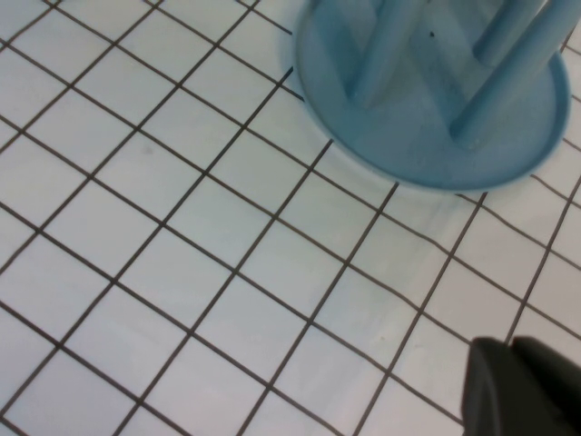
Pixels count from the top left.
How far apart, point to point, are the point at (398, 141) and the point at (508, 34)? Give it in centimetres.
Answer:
10.1
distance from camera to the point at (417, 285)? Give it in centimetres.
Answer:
31.2
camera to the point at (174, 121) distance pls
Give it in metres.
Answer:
0.332
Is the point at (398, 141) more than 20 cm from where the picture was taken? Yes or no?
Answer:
yes
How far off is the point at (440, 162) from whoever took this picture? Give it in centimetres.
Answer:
34.5
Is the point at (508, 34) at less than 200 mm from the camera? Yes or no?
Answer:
no
